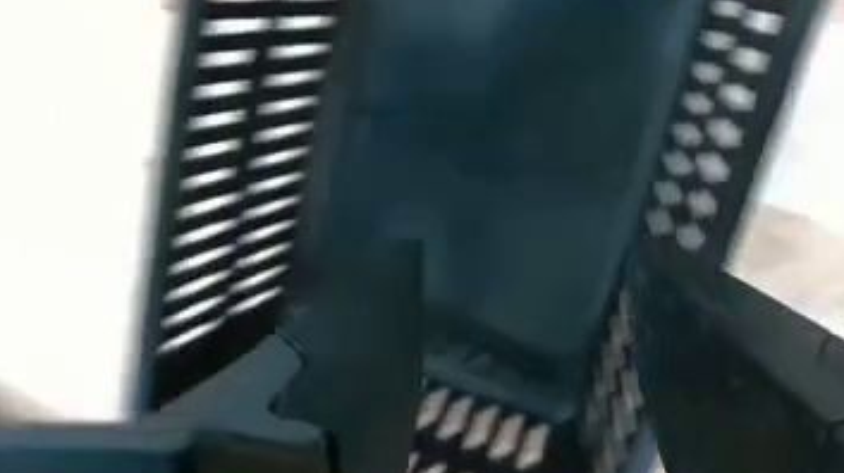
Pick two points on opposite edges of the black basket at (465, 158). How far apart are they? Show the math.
Real span ≈ 10.9 cm
Edges: (172, 95), (737, 217)
Apparent span = √((737 − 172)² + (217 − 95)²) = 578 px
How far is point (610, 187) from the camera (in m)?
0.197
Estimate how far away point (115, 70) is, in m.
0.232
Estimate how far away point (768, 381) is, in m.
0.067
